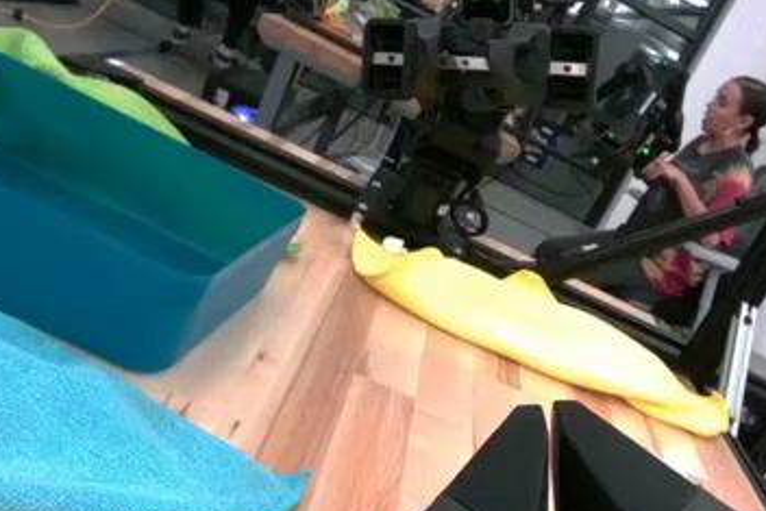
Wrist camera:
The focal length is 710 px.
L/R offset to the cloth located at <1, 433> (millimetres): left by 199
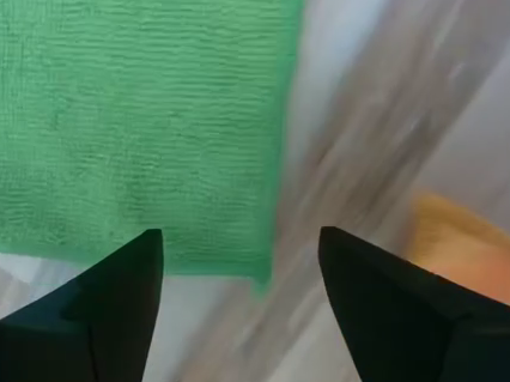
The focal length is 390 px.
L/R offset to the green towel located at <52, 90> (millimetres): left by 56
